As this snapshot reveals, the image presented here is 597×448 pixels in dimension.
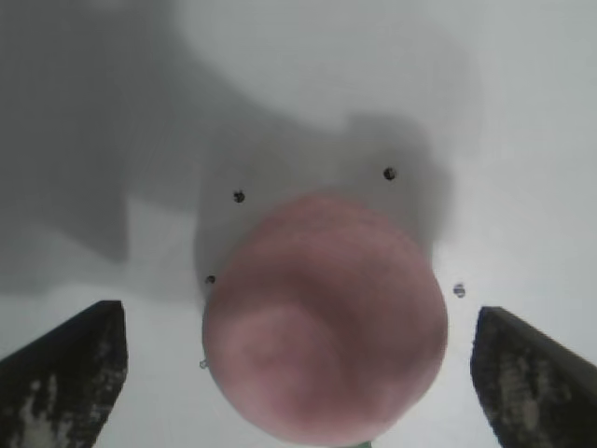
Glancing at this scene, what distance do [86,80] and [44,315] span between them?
75 millimetres

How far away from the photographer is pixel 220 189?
0.495 feet

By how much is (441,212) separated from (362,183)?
0.027 m

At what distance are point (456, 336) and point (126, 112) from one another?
5.02 inches

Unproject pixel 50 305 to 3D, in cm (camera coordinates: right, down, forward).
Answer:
(-8.0, 2.9, 15.4)

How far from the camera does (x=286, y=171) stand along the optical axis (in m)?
0.151

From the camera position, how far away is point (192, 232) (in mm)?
152

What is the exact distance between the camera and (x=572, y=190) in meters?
0.154

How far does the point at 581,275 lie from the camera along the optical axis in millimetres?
157

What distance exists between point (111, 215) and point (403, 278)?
0.092 meters

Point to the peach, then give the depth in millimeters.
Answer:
(325, 315), 115 millimeters

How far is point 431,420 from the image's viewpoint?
16.3 cm

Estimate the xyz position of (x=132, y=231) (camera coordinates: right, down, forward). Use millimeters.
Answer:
(-53, 6, 152)

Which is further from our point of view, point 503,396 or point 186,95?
point 186,95

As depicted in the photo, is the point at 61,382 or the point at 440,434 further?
the point at 440,434

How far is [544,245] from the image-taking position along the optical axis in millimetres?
156

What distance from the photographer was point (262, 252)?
129 millimetres

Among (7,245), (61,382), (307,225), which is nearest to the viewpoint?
(61,382)
